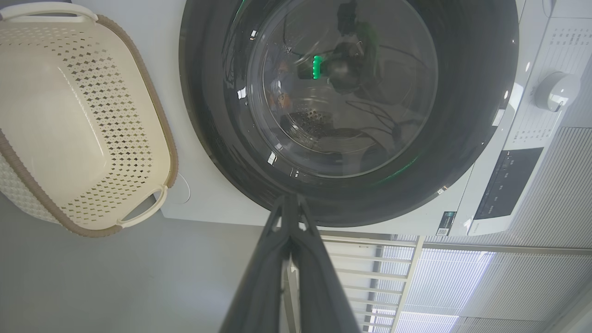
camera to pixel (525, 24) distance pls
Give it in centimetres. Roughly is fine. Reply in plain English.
Pixel (525, 24) has a depth from the camera of 27 cm.

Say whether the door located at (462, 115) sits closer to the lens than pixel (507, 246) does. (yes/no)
yes

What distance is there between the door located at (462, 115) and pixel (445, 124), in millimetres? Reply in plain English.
As the crow flies, the door located at (462, 115) to pixel (445, 124) is 24 mm.

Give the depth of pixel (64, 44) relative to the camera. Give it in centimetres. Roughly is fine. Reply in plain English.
Pixel (64, 44) is at a depth of 33 cm.

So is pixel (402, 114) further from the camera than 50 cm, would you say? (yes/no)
no

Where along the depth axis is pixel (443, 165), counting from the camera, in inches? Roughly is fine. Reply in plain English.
From where the picture was taken, pixel (443, 165) is about 14 in away.

